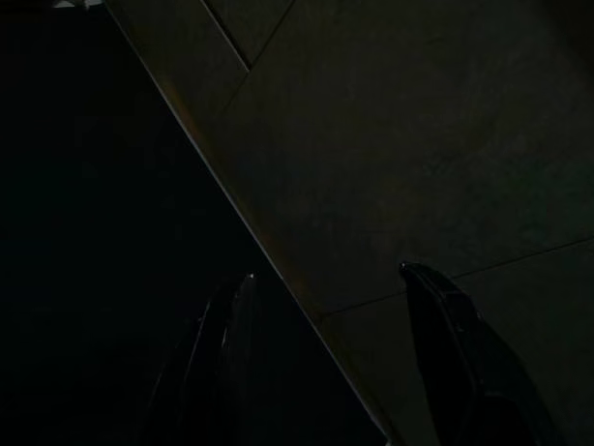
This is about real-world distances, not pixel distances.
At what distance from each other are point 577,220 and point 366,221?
296 mm

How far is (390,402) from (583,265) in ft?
1.746

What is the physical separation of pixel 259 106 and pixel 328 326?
49.2 centimetres

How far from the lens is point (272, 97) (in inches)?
26.75

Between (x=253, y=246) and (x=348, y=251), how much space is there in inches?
11.46

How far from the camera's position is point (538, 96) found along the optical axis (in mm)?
416

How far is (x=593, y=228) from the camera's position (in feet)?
1.431

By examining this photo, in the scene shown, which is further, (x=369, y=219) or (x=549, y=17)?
(x=369, y=219)

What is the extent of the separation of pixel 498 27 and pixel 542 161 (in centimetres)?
15.6

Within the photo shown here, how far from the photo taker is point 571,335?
1.662 ft

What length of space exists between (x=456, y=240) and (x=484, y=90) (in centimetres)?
21.0

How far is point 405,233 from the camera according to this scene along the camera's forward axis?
612 millimetres

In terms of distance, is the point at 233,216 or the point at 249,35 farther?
the point at 233,216

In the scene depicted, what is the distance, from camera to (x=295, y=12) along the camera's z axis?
573 millimetres

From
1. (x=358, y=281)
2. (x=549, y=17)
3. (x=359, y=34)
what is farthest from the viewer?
(x=358, y=281)

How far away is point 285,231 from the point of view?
0.827 meters

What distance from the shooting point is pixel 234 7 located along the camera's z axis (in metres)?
0.649

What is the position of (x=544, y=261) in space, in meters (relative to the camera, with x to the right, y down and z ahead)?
(0.312, 0.049, 0.487)

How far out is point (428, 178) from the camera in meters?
0.545

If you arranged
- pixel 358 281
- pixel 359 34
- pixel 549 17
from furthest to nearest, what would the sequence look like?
pixel 358 281 > pixel 359 34 > pixel 549 17

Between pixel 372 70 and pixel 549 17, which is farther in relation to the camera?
pixel 372 70

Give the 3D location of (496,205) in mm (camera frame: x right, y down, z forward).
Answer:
(257, -23, 497)

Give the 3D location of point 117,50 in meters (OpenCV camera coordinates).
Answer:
(-0.432, -0.415, 0.932)
